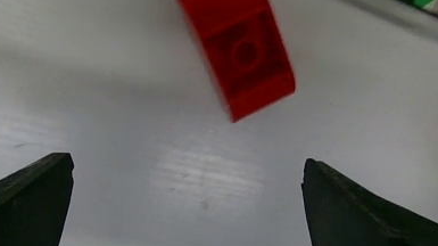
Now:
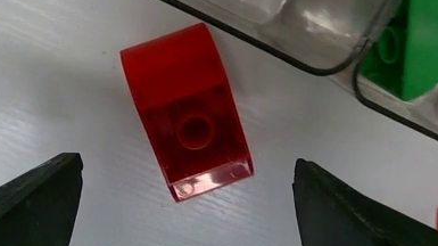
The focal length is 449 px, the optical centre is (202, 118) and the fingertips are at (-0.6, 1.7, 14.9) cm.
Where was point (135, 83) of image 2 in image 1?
[195, 16]
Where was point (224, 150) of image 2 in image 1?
[271, 70]
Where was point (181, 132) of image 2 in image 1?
[235, 56]
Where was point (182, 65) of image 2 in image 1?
out of view
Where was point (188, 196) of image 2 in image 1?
[242, 115]
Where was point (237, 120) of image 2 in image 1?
[280, 42]
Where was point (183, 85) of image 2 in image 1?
[235, 13]
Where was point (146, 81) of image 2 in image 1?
[204, 12]
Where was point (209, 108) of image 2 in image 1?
[256, 33]
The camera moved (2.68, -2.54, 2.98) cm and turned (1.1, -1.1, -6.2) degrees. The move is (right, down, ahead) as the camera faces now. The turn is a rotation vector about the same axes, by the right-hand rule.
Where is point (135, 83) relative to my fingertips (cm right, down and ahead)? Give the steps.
Match in image 1: (195, 16)
Lens distortion: small
Without the rotation = (195, 16) rotated by (-1.1, 1.1, 6.2) degrees = (214, 25)
Shift in x = 214 - 135 = 79 px
Pixels from centre = 214 - 202 = 12 px
Depth = (focal length * move right - pixels from centre * move ahead) / shift = (449 * 2.68 - 12 * 2.98) / 79 = (1203.32 - 35.76) / 79 = 1167.56 / 79 = 14.8 cm
Right of the camera = (x - centre x) * depth / focal length = (135 - 202) * 14.8 / 449 = -2.2 cm
Down from the camera = (y - centre y) * depth / focal length = (83 - 118) * 14.8 / 449 = -1.2 cm
From the fingertips = (right, down, depth) - fingertips = (-2.2, -1.2, 14.8) - (-0.6, 1.7, 14.9) = (-1.6, -2.9, -0.1) cm
If I closed now, would that point be between the fingertips? no
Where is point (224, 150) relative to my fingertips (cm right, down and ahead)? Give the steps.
Match in image 1: (271, 70)
Lens distortion: small
Without the rotation = (271, 70) rotated by (-1.1, 1.1, 6.2) degrees = (284, 87)
Shift in y = 87 - 150 = -63 px
Pixels from centre = 87 - 118 = -31 px
Depth = (focal length * move down - pixels from centre * move ahead) / shift = (449 * (-2.54) - (-31) * 2.98) / (-63) = (-1140.46 - (-92.38)) / (-63) = -1048.08 / (-63) = 16.6 cm
Right of the camera = (x - centre x) * depth / focal length = (224 - 202) * 16.6 / 449 = 0.8 cm
Down from the camera = (y - centre y) * depth / focal length = (150 - 118) * 16.6 / 449 = 1.2 cm
From the fingertips = (right, down, depth) - fingertips = (0.8, 1.2, 16.6) - (-0.6, 1.7, 14.9) = (1.4, -0.5, 1.7) cm
If I closed now, would that point be between the fingertips? maybe
